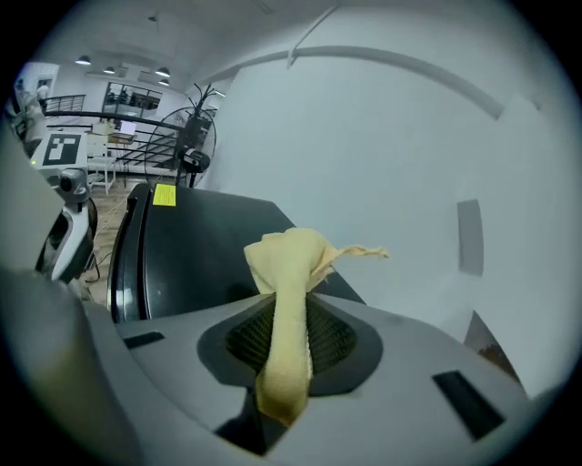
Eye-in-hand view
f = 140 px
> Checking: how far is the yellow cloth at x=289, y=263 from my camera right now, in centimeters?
About 11.2 centimeters.
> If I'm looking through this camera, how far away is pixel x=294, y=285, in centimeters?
About 10.3 centimeters.
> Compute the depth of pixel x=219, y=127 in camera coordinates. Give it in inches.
About 47.2 inches.
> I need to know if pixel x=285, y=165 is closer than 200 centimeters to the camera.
Yes.
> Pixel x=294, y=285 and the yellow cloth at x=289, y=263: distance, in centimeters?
About 1.8 centimeters.
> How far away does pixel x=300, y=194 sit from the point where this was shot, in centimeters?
About 68.2 centimeters.
